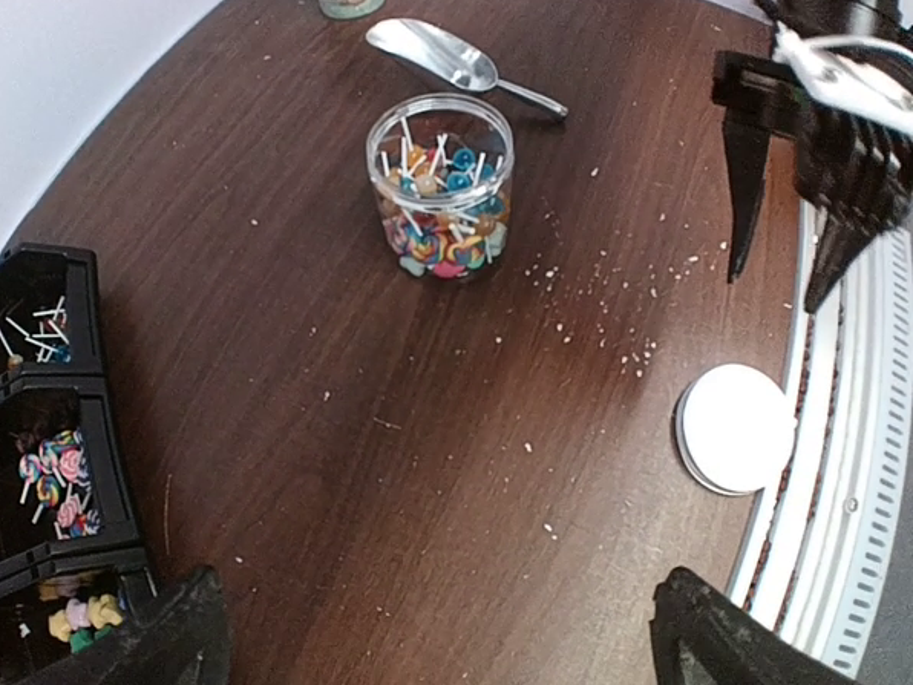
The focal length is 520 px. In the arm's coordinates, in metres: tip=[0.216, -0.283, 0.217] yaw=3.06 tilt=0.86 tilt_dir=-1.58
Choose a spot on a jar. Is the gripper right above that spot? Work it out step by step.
Jar: at (441, 149)
Where the gripper would land: (469, 574)
Gap right in the image ≈ -0.012 m
Gap up in the image ≈ 0.245 m
Image right, in the arm's axes = (cos(yaw), sin(yaw)) = (cos(3.06), sin(3.06)) = (-0.997, 0.082)
Image up, in the arm's axes = (-sin(yaw), cos(yaw)) = (-0.082, -0.997)
Move = gap right × image right + gap up × image up = -0.012 × (-0.997, 0.082) + 0.245 × (-0.082, -0.997) = (-0.008, -0.245) m
New position = tip + move = (0.216, -0.283) + (-0.008, -0.245) = (0.208, -0.528) m
Distance to move = √((-0.008)² + (-0.245)²) = 0.245 m
Lined up (within 0.02 m)? 0.245 ≥ 0.02, so no
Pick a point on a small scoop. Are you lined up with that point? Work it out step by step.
Small scoop: at (417, 42)
Where the gripper would land: (469, 574)
Gap right in the image ≈ -0.034 m
Gap up in the image ≈ 0.388 m
Image right, in the arm's axes = (cos(yaw), sin(yaw)) = (cos(3.06), sin(3.06)) = (-0.997, 0.082)
Image up, in the arm's axes = (-sin(yaw), cos(yaw)) = (-0.082, -0.997)
Move = gap right × image right + gap up × image up = -0.034 × (-0.997, 0.082) + 0.388 × (-0.082, -0.997) = (0.002, -0.390) m
New position = tip + move = (0.216, -0.283) + (0.002, -0.390) = (0.218, -0.673) m
Distance to move = √(0.002² + (-0.390)²) = 0.390 m
Lined up (within 0.02 m)? 0.390 ≥ 0.02, so no
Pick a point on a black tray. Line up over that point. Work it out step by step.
Black tray: at (49, 406)
Where the gripper would land: (469, 574)
Gap right in the image ≈ -0.286 m
Gap up in the image ≈ 0.082 m
Image right, in the arm's axes = (cos(yaw), sin(yaw)) = (cos(3.06), sin(3.06)) = (-0.997, 0.082)
Image up, in the arm's axes = (-sin(yaw), cos(yaw)) = (-0.082, -0.997)
Move = gap right × image right + gap up × image up = -0.286 × (-0.997, 0.082) + 0.082 × (-0.082, -0.997) = (0.278, -0.105) m
New position = tip + move = (0.216, -0.283) + (0.278, -0.105) = (0.494, -0.388) m
Distance to move = √(0.278² + (-0.105)²) = 0.297 m
Lined up before moving (within 0.02 m)? 0.297 ≥ 0.02, so no
